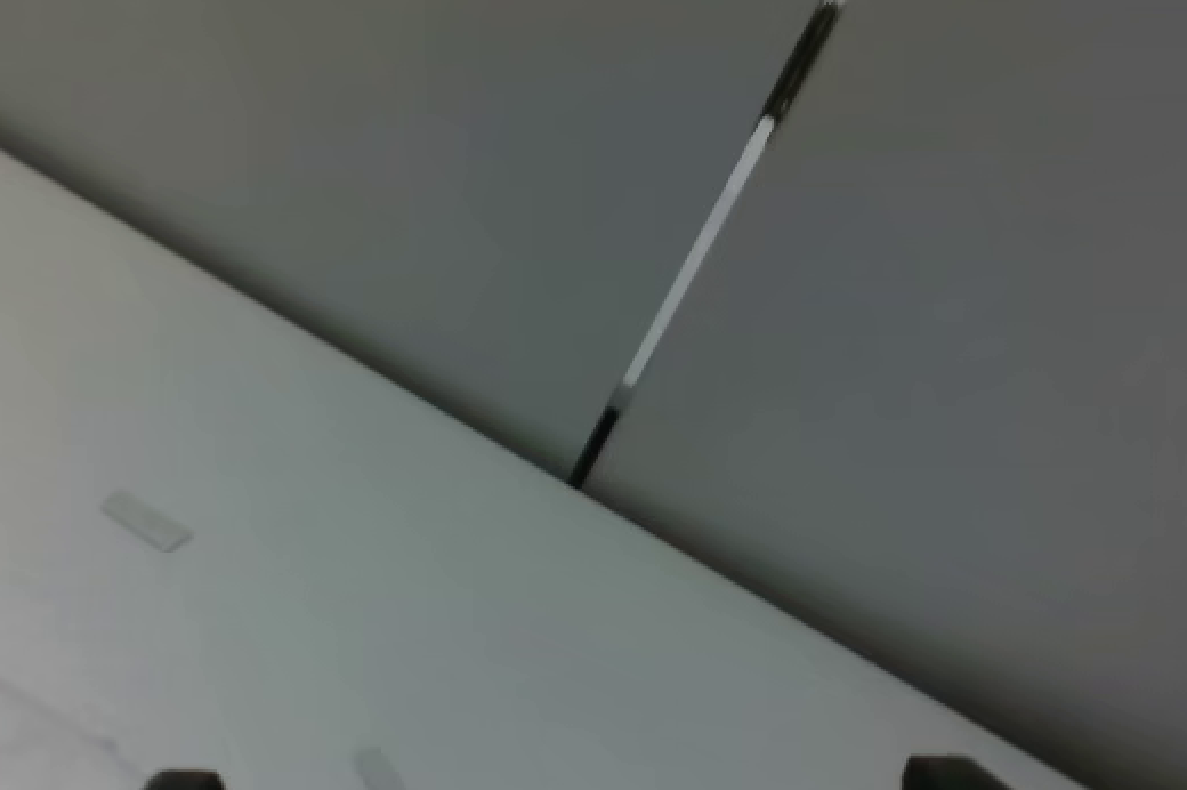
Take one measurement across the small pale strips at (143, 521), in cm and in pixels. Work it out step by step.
True size ≈ 3.2 cm
Edges: (106, 499), (182, 545)
Apparent size = √((182 − 106)² + (545 − 499)²) = 89 px
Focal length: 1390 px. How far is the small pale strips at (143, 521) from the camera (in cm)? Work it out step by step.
Distance = focal length × true size / apparent size = 1390 × 3.2 / 89 = 50.0 cm
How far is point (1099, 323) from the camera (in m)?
0.458
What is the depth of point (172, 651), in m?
0.480
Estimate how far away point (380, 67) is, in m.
0.496
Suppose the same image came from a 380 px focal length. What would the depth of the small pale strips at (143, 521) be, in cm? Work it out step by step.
Distance = focal length × true size / apparent size = 380 × 3.2 / 89 = 13.7 cm
